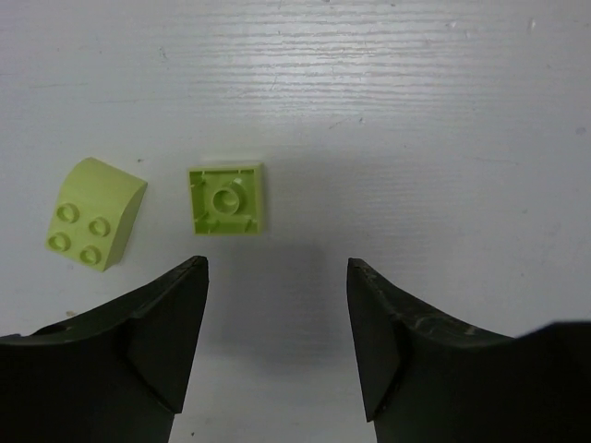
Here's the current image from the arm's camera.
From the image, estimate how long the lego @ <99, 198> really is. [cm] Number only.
4.9
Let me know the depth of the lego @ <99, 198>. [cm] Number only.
17.1
